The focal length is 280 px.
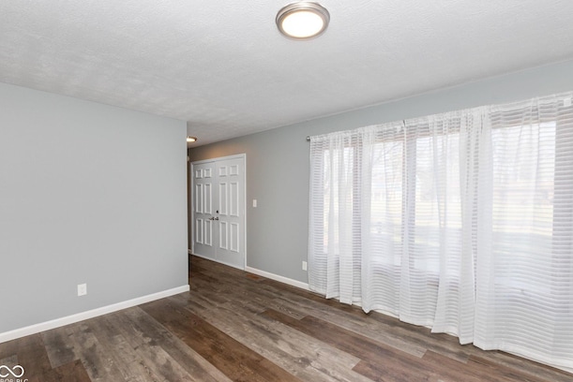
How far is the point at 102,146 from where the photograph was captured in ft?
10.3

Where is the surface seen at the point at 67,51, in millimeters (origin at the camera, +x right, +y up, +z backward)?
(-1561, 994, -1978)

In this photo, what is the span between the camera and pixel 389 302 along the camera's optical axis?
310cm

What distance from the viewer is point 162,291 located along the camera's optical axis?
3.61 meters

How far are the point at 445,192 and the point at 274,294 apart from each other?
95.1 inches

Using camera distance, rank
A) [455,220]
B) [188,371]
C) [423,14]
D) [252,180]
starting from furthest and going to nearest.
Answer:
[252,180] → [455,220] → [188,371] → [423,14]

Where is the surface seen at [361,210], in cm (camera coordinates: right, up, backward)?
(88, -23, -328)

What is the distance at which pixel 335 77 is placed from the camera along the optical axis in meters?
2.45

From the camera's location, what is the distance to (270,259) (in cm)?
441

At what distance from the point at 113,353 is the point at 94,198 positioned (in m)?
1.62

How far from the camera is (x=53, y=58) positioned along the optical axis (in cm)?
207

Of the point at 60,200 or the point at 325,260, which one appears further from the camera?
the point at 325,260

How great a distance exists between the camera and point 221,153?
5278mm

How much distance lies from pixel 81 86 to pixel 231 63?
1.58 m

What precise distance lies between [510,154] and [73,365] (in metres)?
3.95

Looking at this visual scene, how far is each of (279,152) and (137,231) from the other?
2226 mm

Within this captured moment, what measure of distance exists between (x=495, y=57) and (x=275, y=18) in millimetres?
1697

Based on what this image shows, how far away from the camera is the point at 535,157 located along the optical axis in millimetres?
2246

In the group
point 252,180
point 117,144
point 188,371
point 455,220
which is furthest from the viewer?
point 252,180

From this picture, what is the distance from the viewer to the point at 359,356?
2.34 metres

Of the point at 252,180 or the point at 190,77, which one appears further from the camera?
the point at 252,180

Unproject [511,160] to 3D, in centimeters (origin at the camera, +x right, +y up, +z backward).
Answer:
(188, 26, -235)

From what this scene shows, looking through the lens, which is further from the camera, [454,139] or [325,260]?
[325,260]
